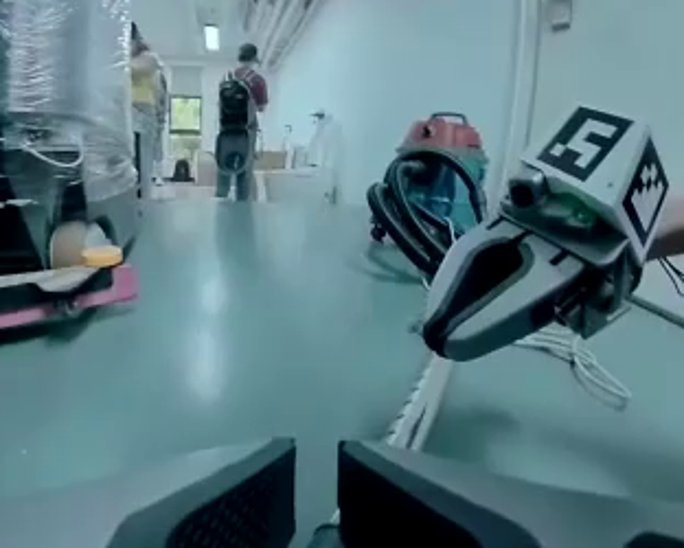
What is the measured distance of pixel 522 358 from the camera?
489 mm

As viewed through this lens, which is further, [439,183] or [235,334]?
[439,183]

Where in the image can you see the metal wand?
[415,411]

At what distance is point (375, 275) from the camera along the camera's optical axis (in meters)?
0.81

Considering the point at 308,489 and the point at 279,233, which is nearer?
the point at 308,489

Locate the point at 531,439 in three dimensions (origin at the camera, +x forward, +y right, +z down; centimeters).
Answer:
(32.4, 21.6, 18.4)

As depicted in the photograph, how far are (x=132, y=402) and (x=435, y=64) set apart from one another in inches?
78.29

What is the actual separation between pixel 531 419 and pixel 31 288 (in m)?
0.67

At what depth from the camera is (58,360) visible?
0.34 meters

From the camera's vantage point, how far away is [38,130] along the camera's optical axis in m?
0.34

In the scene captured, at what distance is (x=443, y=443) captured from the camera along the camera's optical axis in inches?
12.38

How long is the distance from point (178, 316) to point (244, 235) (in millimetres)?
598

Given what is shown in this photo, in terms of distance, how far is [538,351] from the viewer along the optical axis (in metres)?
0.51

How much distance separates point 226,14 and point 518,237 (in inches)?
216.62

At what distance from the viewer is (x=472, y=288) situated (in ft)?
0.81

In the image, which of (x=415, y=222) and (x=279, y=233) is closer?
(x=415, y=222)

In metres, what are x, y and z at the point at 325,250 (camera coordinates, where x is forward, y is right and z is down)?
(0.980, -0.048, -0.069)

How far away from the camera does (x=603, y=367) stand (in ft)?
1.55
